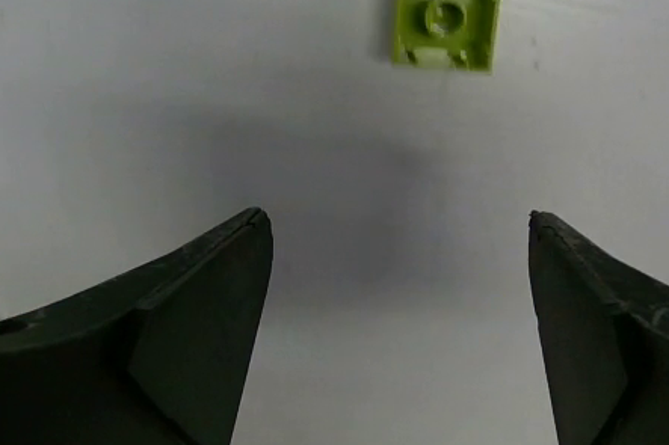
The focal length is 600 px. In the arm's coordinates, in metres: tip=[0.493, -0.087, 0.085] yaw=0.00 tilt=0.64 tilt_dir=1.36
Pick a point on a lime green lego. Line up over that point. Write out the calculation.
Lime green lego: at (446, 30)
Where the gripper would land: (376, 154)
Offset right in the image ~ 0.022 m
Offset up in the image ~ 0.045 m
Image right, in the arm's axes = (cos(yaw), sin(yaw)) = (cos(0.00), sin(0.00)) = (1.000, 0.000)
Image up, in the arm's axes = (-sin(yaw), cos(yaw)) = (0.000, 1.000)
Move = offset right * image right + offset up * image up = 0.022 * (1.000, 0.000) + 0.045 * (0.000, 1.000) = (0.022, 0.045) m
Target = tip + move = (0.493, -0.087) + (0.022, 0.045) = (0.515, -0.042) m
Distance to move = sqrt(0.022**2 + 0.045**2) = 0.050 m
Lined up to begin with (within 0.02 m)? 0.050 >= 0.02, so no
